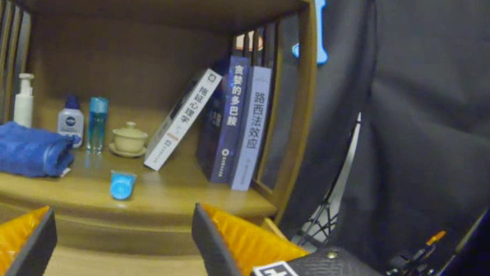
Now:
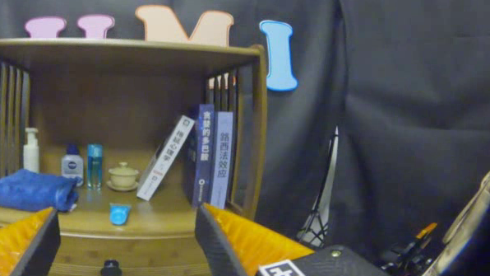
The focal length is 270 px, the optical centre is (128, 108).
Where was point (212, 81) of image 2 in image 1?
[241, 38]
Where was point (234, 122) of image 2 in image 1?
[272, 80]
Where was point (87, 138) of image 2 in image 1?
[91, 91]
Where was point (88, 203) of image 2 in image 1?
[85, 169]
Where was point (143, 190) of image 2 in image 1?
[153, 157]
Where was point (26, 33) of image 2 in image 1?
out of view
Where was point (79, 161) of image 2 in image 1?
[79, 116]
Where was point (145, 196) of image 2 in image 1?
[154, 165]
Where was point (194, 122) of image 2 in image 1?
[222, 77]
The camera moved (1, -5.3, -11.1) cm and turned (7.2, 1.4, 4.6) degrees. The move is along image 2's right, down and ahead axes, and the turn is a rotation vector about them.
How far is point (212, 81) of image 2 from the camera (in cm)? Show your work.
In image 1: (241, 38)
Lens distortion: too large to triangulate
Depth: about 74.6 cm
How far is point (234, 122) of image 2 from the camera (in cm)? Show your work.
In image 1: (272, 80)
Lens distortion: too large to triangulate
Depth: about 55.1 cm
